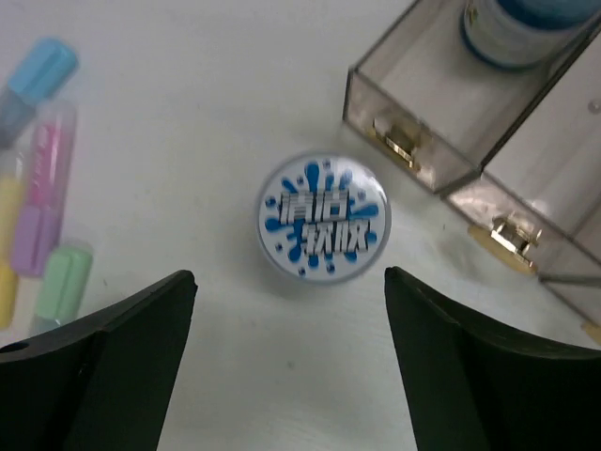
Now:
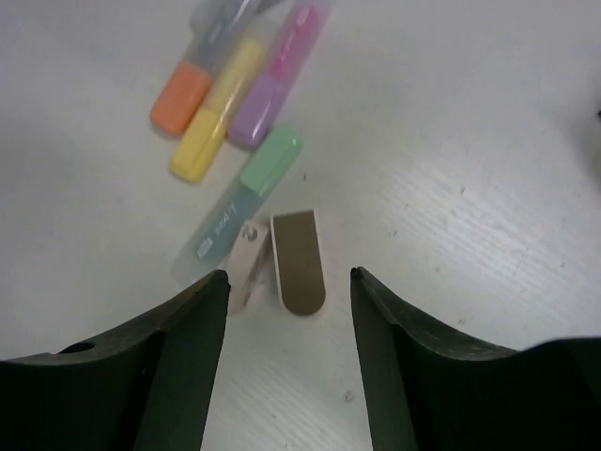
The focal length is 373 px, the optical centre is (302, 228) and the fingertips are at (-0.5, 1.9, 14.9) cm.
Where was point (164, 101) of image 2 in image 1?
out of view
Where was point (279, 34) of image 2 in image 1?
[26, 162]
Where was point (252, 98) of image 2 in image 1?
[18, 231]
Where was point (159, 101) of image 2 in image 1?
out of view
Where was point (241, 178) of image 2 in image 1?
[37, 309]
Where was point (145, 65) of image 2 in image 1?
out of view
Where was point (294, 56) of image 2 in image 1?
[49, 178]
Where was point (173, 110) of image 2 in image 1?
out of view
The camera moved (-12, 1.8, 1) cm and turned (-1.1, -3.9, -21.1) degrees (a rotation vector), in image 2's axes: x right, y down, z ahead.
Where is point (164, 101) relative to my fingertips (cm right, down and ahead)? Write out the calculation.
Match in image 1: out of view, so can't triangulate
Estimated depth ~ 23.7 cm
Right of the camera = (x - centre x) * depth / focal length = (164 - 302) * 23.7 / 373 = -8.8 cm
Down from the camera = (y - centre y) * depth / focal length = (101 - 228) * 23.7 / 373 = -8.1 cm
From the fingertips = (right, down, depth) - fingertips = (-8.8, -8.1, 23.7) - (-0.5, 1.9, 14.9) = (-8.3, -10.0, 8.8) cm
Would the fingertips close on that exact spot? no
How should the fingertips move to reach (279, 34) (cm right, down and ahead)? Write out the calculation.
Match in image 1: (26, 162)
Lens distortion: small
With the camera's turn undone = (26, 162) rotated by (1.1, 3.9, 21.1) degrees = (103, 71)
Disparity in x = 103 - 279 = -176 px
Pixels from centre = 103 - 302 = -199 px
Depth = (focal length * move right - pixels from centre * move ahead) / disparity = (373 * (-12) - (-199) * 1) / (-176) = (-4476 - (-199)) / (-176) = -4277 / (-176) = 24.3 cm
Right of the camera ~ -1.5 cm
Down from the camera ~ -12.8 cm
From the fingertips = (right, down, depth) - fingertips = (-1.5, -12.8, 24.3) - (-0.5, 1.9, 14.9) = (-1.0, -14.7, 9.4) cm
Would the fingertips close on that exact spot? no
